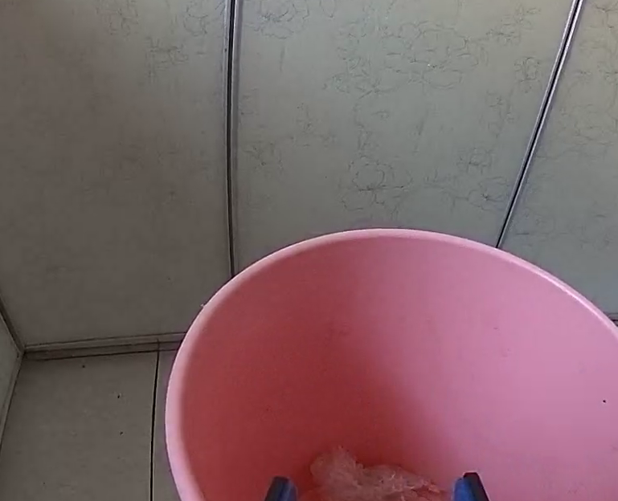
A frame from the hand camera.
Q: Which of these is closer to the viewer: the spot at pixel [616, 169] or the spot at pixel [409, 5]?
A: The spot at pixel [409, 5]
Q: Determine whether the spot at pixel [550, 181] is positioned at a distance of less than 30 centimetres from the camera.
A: No
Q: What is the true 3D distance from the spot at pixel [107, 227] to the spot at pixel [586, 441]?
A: 60.4 centimetres
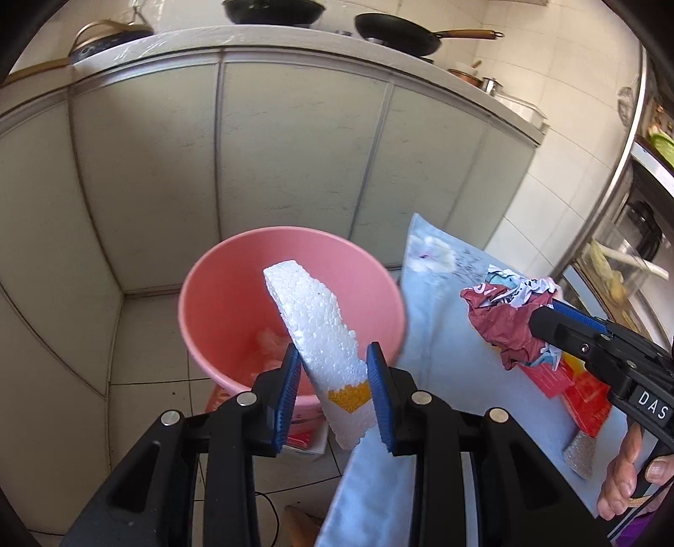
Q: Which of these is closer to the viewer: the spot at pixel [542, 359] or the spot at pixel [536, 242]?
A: The spot at pixel [542, 359]
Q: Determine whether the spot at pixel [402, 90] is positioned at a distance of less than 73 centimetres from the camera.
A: Yes
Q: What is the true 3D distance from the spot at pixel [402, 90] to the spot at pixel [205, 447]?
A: 72.7 centimetres
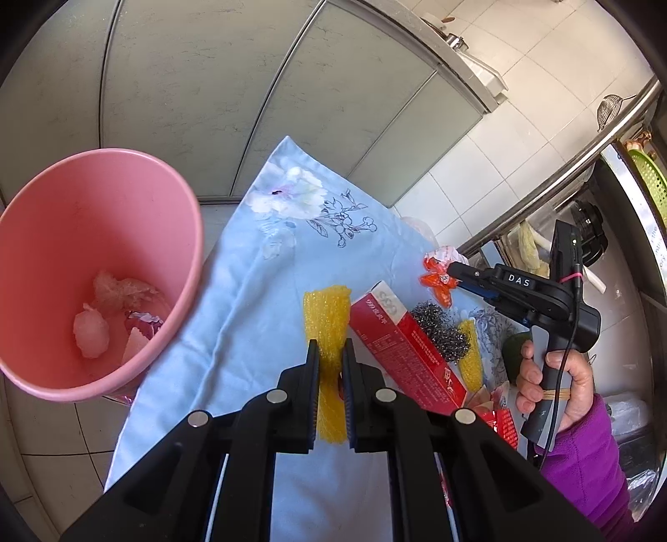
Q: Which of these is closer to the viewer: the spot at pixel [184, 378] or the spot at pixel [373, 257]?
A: The spot at pixel [184, 378]
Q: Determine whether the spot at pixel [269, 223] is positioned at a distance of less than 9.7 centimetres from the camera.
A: No
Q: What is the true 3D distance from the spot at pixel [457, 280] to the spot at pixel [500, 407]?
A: 15.9 centimetres
